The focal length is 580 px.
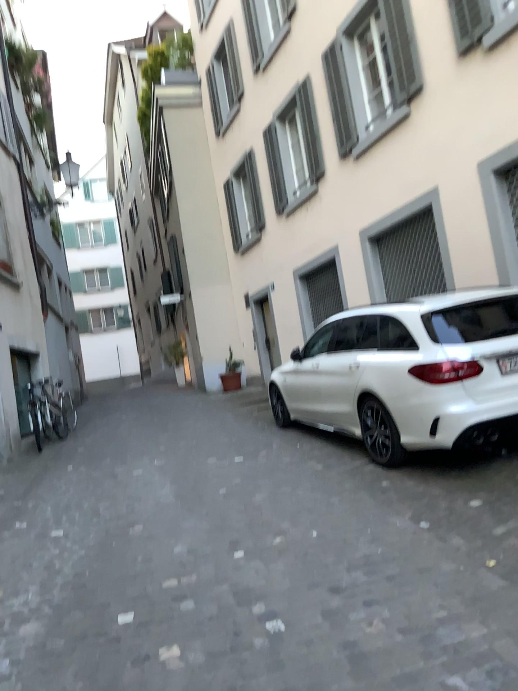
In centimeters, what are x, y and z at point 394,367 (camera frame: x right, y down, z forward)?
(114, 24, 483)

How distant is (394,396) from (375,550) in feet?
5.15

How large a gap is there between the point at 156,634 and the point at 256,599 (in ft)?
1.75

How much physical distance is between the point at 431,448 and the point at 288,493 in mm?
1222

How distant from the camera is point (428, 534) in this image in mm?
3564

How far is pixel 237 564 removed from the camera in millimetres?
3465

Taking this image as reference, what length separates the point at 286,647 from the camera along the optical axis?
8.14 ft

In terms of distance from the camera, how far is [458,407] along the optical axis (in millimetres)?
4254

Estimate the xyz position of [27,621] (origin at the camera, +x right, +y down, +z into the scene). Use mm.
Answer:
(-1223, 1498, 3049)

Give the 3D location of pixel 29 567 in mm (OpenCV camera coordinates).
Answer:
(-1520, 1524, 3834)

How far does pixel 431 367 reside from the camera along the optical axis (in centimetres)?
446

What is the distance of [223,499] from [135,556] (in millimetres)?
1189

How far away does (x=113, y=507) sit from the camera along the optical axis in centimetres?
498

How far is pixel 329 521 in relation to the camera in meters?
4.03

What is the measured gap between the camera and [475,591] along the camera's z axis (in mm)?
2789

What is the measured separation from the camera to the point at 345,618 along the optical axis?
8.77 ft
